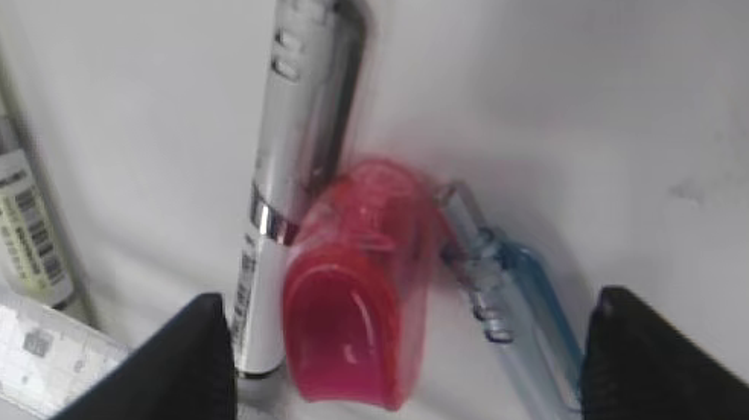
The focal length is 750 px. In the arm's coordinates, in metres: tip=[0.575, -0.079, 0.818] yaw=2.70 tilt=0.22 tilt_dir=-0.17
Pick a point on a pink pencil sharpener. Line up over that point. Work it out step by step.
Pink pencil sharpener: pixel (355, 303)
Where the gripper would land: (404, 311)
Error right in the image ≈ -0.006 m
Error up in the image ≈ 0.006 m
Image right, in the arm's axes = (cos(yaw), sin(yaw)) = (cos(2.70), sin(2.70)) = (-0.904, 0.427)
Image up, in the arm's axes = (-sin(yaw), cos(yaw)) = (-0.427, -0.904)
Move = error right * image right + error up * image up = -0.006 * (-0.904, 0.427) + 0.006 * (-0.427, -0.904) = (0.003, -0.008) m
Goal = tip + move = (0.575, -0.079) + (0.003, -0.008) = (0.578, -0.087) m
Length of the move = sqrt(0.003^2 + (-0.008)^2) = 0.009 m
Lined up before the move (within 0.02 m)? 0.009 < 0.02, so yes
